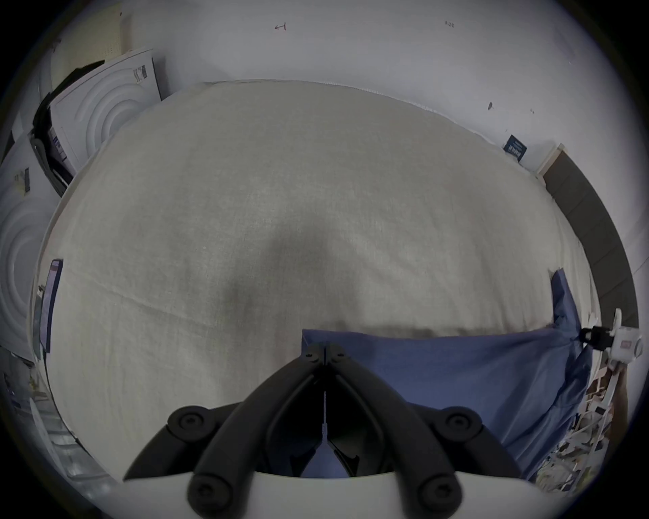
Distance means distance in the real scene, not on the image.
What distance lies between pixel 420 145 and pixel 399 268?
299 millimetres

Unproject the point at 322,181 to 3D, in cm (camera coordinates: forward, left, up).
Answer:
(20.7, 0.3, 9.0)

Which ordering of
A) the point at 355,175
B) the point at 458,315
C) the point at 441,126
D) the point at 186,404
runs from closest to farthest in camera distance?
1. the point at 186,404
2. the point at 458,315
3. the point at 355,175
4. the point at 441,126

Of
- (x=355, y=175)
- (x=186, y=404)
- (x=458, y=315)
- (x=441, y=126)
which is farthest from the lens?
(x=441, y=126)

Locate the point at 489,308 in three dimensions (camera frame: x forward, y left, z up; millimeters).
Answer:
(162, -187, -55)

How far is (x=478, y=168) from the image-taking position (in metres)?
0.325

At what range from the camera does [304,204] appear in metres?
0.187

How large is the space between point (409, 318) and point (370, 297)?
1.53 inches

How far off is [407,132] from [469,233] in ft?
0.885

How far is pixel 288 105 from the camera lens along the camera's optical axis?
32.5 centimetres

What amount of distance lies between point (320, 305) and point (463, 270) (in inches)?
6.42

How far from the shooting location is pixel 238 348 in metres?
0.123

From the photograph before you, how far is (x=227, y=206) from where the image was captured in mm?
176

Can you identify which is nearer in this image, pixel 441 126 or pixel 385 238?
pixel 385 238

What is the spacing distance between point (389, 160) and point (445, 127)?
435mm

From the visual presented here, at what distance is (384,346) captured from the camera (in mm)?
138

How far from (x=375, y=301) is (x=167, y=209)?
9.40 inches

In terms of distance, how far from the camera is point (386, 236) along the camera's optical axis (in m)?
0.183

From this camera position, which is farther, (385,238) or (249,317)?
(385,238)

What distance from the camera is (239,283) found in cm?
14.4

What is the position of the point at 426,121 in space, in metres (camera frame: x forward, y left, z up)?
(0.417, -0.297, 0.408)

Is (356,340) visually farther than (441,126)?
No

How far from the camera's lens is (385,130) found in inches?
12.22
